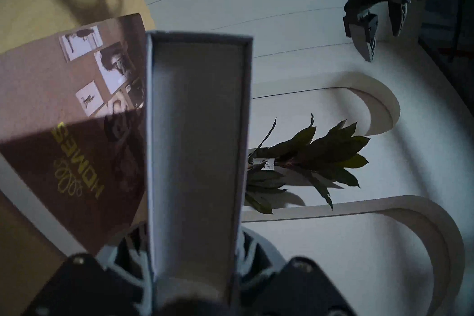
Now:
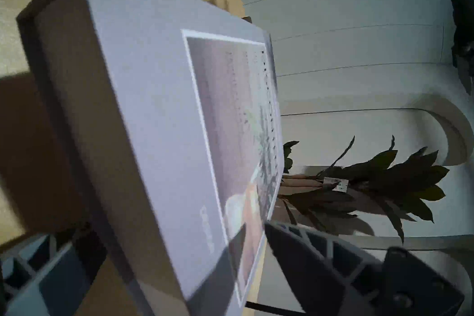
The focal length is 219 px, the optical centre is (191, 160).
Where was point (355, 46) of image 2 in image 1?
[276, 34]
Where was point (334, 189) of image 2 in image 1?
[263, 168]
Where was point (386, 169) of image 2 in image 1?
[308, 145]
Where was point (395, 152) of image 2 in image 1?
[314, 128]
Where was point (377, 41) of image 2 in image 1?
[297, 27]
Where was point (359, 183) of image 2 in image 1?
[286, 160]
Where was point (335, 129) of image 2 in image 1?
[261, 113]
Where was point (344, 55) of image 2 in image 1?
[266, 44]
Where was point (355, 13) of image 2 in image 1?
[275, 2]
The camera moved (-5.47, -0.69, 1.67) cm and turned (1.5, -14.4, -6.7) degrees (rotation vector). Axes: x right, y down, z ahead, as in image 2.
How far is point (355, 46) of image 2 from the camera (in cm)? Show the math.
Match in image 1: (276, 34)
Lens distortion: too large to triangulate
Depth ~ 174.7 cm
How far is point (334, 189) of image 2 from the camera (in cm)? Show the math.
Match in image 1: (263, 168)
Lens distortion: too large to triangulate
Depth ~ 114.0 cm
